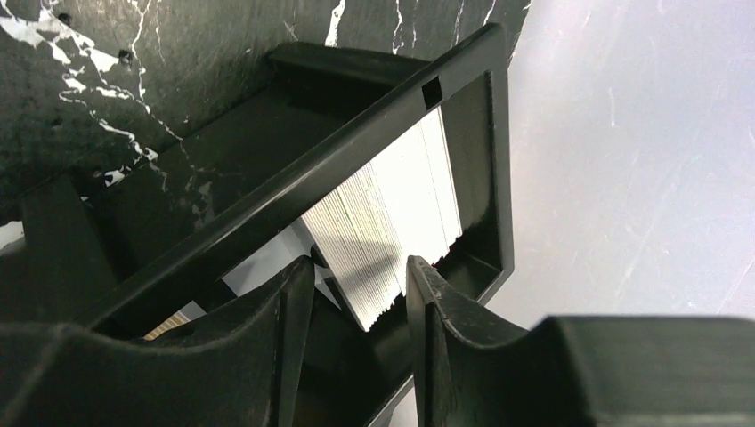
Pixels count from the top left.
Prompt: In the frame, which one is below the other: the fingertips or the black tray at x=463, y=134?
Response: the fingertips

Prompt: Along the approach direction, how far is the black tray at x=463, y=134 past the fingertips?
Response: 3.1 cm

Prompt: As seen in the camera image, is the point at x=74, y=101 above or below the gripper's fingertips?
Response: above

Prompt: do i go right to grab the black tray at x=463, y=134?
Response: yes

